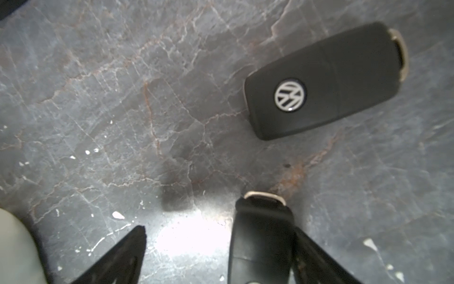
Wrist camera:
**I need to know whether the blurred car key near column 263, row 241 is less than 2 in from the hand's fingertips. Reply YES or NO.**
YES

